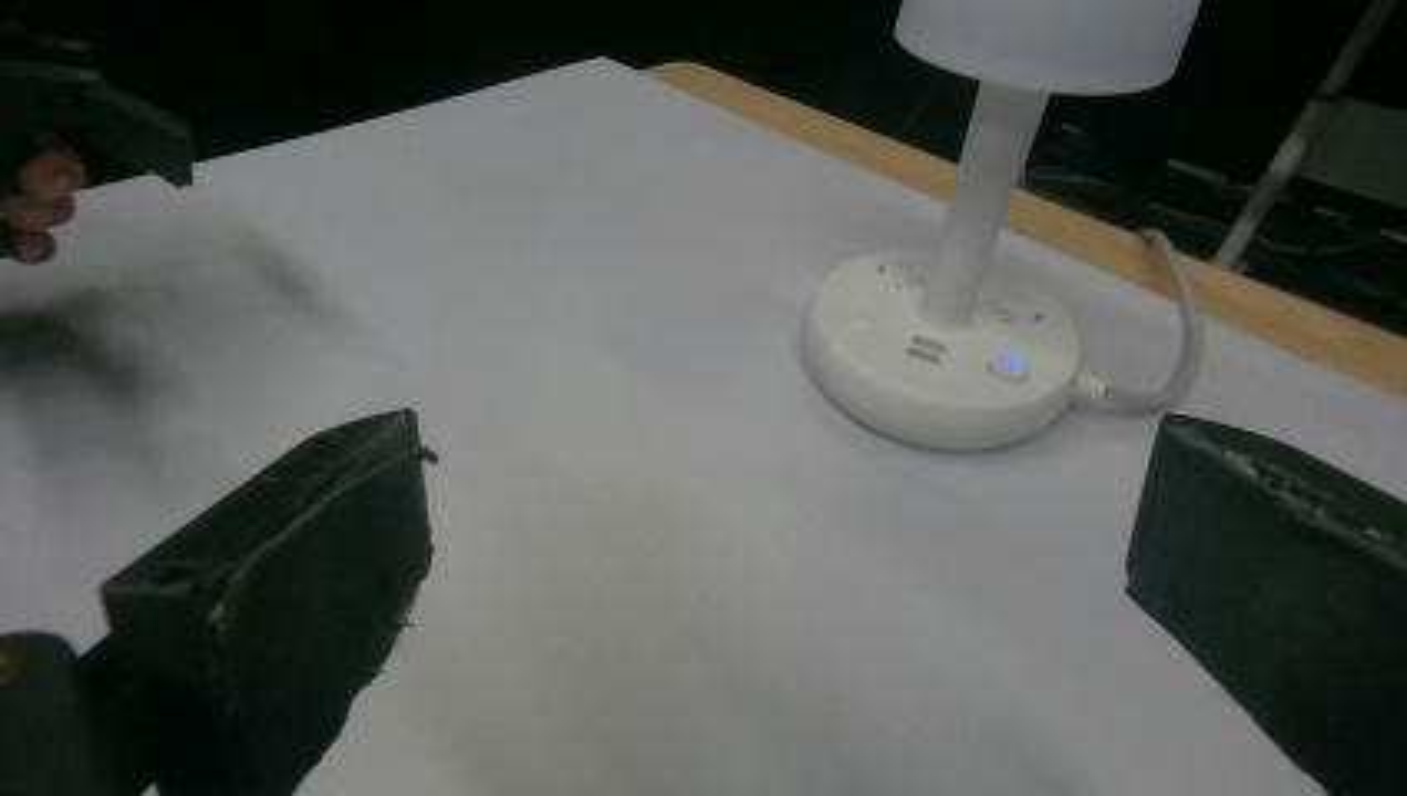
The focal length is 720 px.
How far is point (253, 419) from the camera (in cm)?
29.9
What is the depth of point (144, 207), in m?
0.419
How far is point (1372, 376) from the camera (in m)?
0.380
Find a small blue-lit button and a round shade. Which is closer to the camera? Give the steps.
Small blue-lit button: at (1010, 369), depth: about 28.6 cm
Round shade: at (1036, 44), depth: about 20.6 cm
Comparison: 20.6 < 28.6
Closer: round shade
